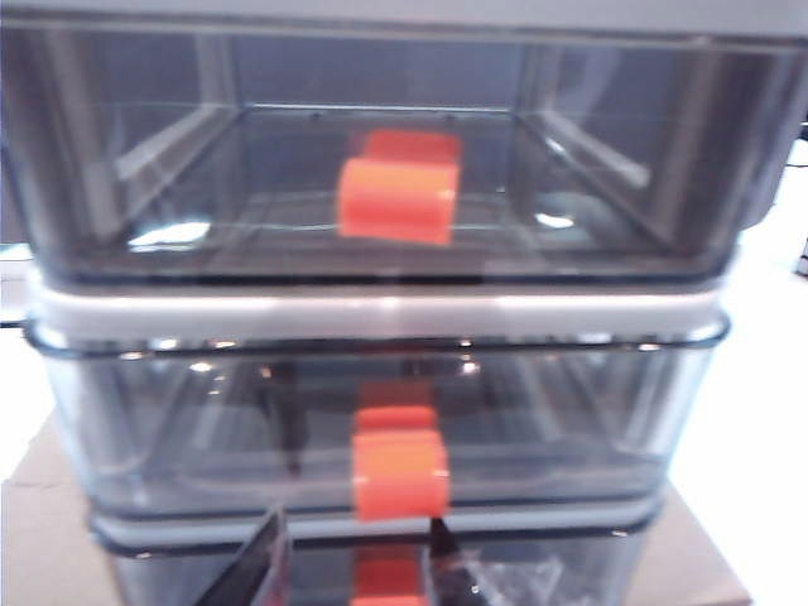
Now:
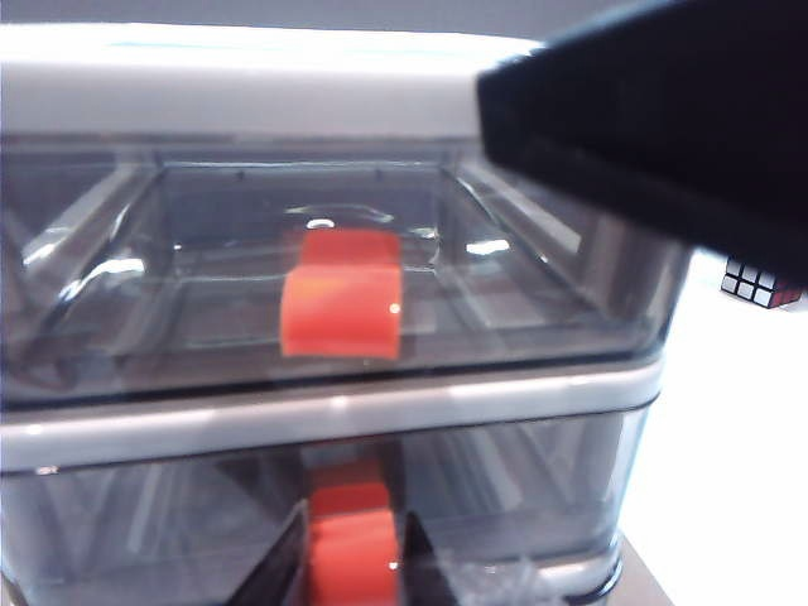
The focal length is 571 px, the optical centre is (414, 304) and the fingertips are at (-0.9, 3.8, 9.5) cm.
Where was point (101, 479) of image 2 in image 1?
[174, 377]
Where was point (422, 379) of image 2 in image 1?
[471, 286]
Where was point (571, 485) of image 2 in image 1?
[619, 426]
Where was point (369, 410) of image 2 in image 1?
[418, 313]
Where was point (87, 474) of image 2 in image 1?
[161, 367]
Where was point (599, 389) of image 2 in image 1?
[655, 311]
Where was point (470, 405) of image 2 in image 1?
[518, 316]
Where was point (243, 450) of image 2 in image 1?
[301, 349]
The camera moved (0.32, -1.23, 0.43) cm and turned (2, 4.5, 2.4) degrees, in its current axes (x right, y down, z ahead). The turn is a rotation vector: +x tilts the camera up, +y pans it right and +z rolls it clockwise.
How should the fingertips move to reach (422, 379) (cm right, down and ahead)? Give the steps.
Same point in image 1: (471, 286)
Lens distortion: small
With the camera's turn undone = (471, 286) rotated by (-2, -4.5, -2.4) degrees = (426, 305)
Parallax in y = 305 - 379 = -74 px
Pixels from centre = 305 - 304 = 1 px
Depth = (focal length * move down - pixels from centre * move ahead) / parallax = (571 * (-1.23) - 1 * 0.43) / (-74) = (-702.33 - 0.43) / (-74) = -702.76 / (-74) = 9.5 cm
Right of the camera = (x - centre x) * depth / focal length = (422 - 414) * 9.5 / 571 = 0.1 cm
Down from the camera = (y - centre y) * depth / focal length = (379 - 304) * 9.5 / 571 = 1.2 cm
Offset = (right, down, depth) - fingertips = (0.1, 1.2, 9.5) - (-0.9, 3.8, 9.5) = (1.0, -2.6, 0.0) cm
Between the fingers? no
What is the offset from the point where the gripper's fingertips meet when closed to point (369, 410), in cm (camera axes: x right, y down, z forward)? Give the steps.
Same point in image 1: (418, 313)
Lens distortion: small
With the camera's turn undone = (418, 313) rotated by (-2, -4.5, -2.4) degrees = (374, 334)
Parallax in y = 334 - 410 = -76 px
Pixels from centre = 334 - 304 = 30 px
Depth = (focal length * move down - pixels from centre * move ahead) / parallax = (571 * (-1.23) - 30 * 0.43) / (-76) = (-702.33 - 12.9) / (-76) = -715.23 / (-76) = 9.4 cm
Right of the camera = (x - centre x) * depth / focal length = (369 - 414) * 9.4 / 571 = -0.7 cm
Down from the camera = (y - centre y) * depth / focal length = (410 - 304) * 9.4 / 571 = 1.7 cm
Offset = (right, down, depth) - fingertips = (-0.7, 1.7, 9.4) - (-0.9, 3.8, 9.5) = (0.2, -2.1, -0.1) cm
Between the fingers? no
